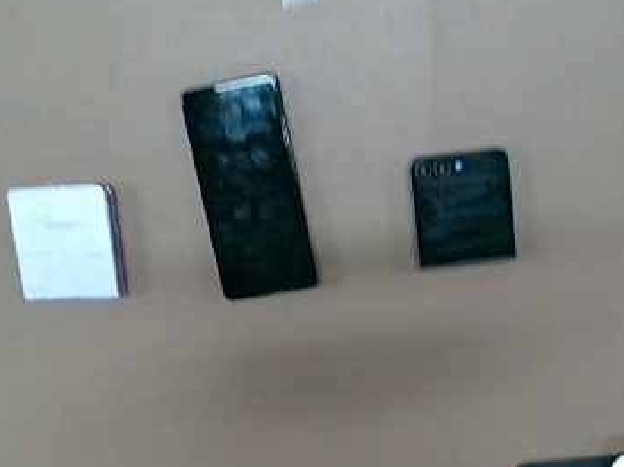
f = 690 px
Operator: Quick check: the phone at column 236, row 118 wider than 30 millimetres?
Robot: yes
Operator: Estimate depth: the phone at column 236, row 118. (in mm) Just the number.
Robot: 486
Operator: Please estimate the real-world length of the phone at column 236, row 118, taking its longest visible dimension. (in mm) Just the number.
Robot: 155
